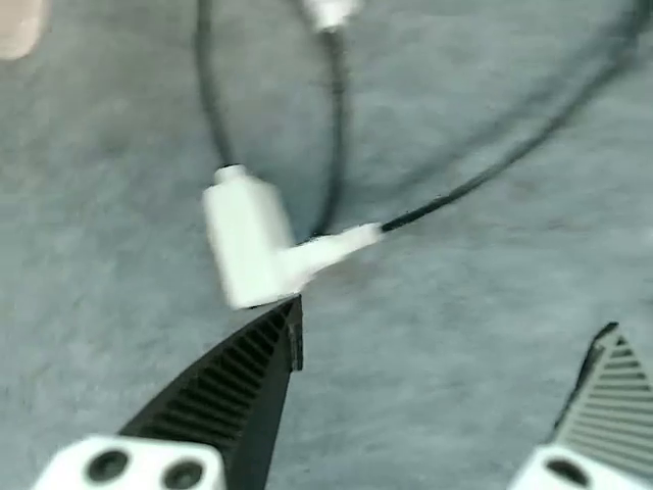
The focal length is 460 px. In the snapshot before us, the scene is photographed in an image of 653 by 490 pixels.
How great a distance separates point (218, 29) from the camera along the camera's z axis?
0.652 feet

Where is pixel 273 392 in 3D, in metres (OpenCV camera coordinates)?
(-0.012, 0.034, 0.107)

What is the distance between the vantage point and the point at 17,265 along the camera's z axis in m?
0.243

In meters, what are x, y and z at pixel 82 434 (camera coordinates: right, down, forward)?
(-0.125, 0.097, 0.238)

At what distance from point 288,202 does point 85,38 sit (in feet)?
0.427

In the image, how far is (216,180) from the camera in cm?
20.3

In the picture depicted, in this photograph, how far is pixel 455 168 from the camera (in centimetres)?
17.3

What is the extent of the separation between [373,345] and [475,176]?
0.077 meters

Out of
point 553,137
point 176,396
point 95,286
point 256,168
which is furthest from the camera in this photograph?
point 95,286

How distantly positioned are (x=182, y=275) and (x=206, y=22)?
4.39 inches

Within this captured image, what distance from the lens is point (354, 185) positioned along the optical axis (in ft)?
0.606

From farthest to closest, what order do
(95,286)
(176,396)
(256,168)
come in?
1. (95,286)
2. (256,168)
3. (176,396)

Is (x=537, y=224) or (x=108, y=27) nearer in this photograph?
(x=537, y=224)

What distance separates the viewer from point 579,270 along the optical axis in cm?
16.3

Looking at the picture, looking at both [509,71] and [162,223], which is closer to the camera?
[509,71]

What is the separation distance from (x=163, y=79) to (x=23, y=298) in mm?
139

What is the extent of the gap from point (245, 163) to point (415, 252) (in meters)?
0.082

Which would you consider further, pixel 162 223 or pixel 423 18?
pixel 162 223

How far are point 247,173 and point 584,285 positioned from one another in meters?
0.137

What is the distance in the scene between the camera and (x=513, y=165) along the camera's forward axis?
16.6 centimetres

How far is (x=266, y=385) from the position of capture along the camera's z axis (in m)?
0.101

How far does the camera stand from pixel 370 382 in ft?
0.620

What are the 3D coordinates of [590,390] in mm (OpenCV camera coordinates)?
(51, 28, 90)
